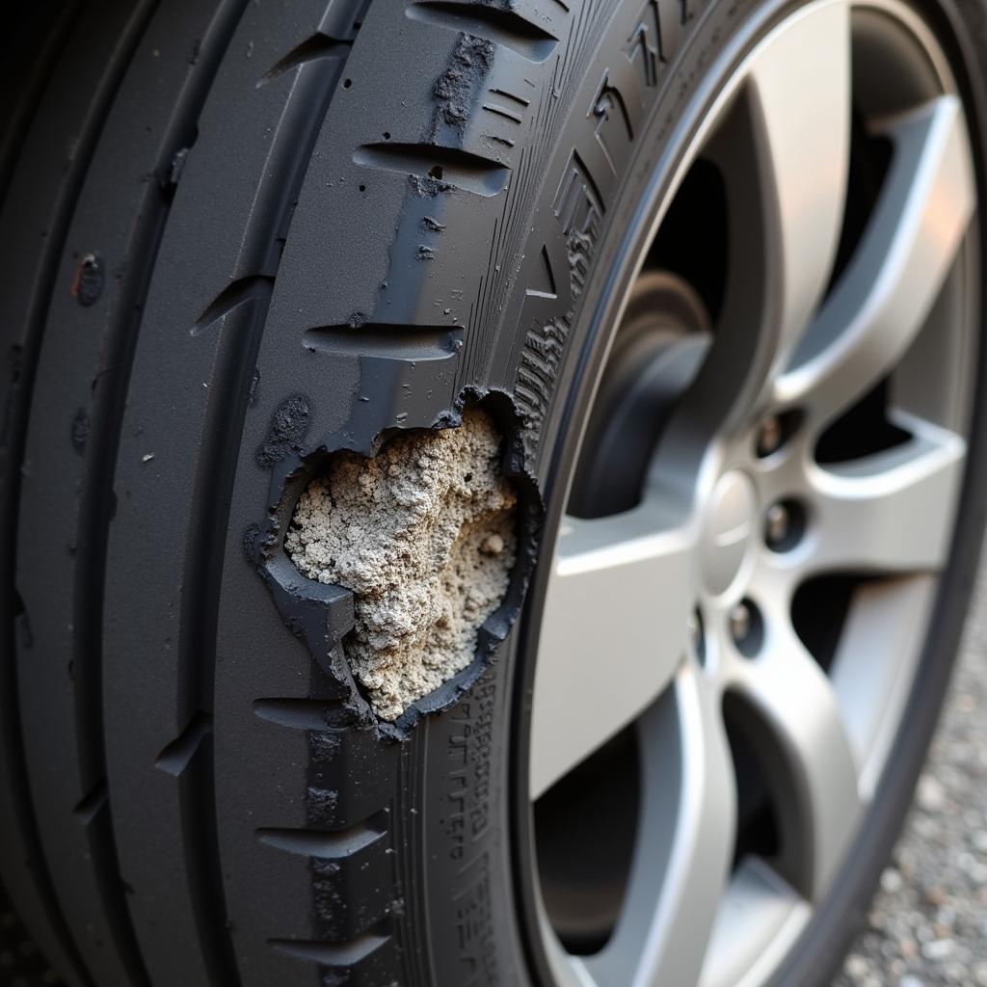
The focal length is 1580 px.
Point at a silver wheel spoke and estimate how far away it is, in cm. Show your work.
Location: (891, 264)
Edges: (819, 415), (958, 101)
Apparent span = sqrt((958 - 819)^2 + (415 - 101)^2) = 343 px
Actual span ≈ 15.9 cm
Distance from the camera = focal length * actual span / apparent span = 1580 * 15.9 / 343 = 73.2 cm
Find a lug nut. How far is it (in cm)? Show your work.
Location: (746, 627)
Edges: (743, 600), (750, 657)
Apparent span = sqrt((750 - 743)^2 + (657 - 600)^2) = 57 px
Actual span ≈ 2.7 cm
Distance from the camera = focal length * actual span / apparent span = 1580 * 2.7 / 57 = 74.8 cm
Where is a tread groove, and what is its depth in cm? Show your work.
Location: (385, 340)
Edges: (304, 338), (458, 340)
Apparent span = sqrt((458 - 304)^2 + (340 - 338)^2) = 154 px
Actual span ≈ 4.7 cm
Distance from the camera = focal length * actual span / apparent span = 1580 * 4.7 / 154 = 48.2 cm
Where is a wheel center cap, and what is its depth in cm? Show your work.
Location: (728, 531)
Edges: (715, 595), (738, 469)
Apparent span = sqrt((738 - 715)^2 + (595 - 469)^2) = 128 px
Actual span ≈ 5.6 cm
Distance from the camera = focal length * actual span / apparent span = 1580 * 5.6 / 128 = 69.1 cm
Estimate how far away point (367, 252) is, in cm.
48.1
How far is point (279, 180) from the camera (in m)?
0.492
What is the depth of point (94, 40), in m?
0.523
